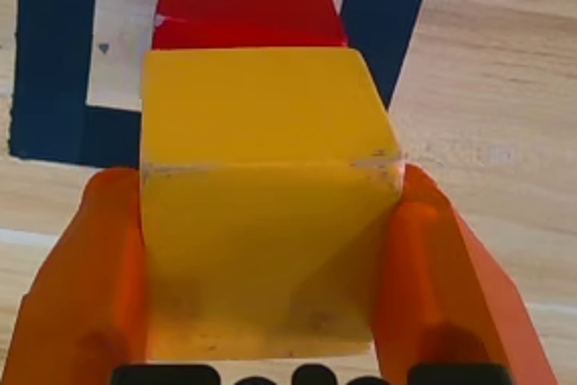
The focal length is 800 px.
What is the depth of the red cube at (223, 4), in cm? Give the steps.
True span ≈ 4.2 cm
Edges: (156, 4), (335, 4)
Span in the image = 335 − 156 = 179 px
Depth = focal length × true span ÷ span in the image = 800 × 4.2 ÷ 179 = 18.8 cm
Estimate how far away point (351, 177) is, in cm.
12.3
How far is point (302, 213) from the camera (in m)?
0.126
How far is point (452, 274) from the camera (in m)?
0.110
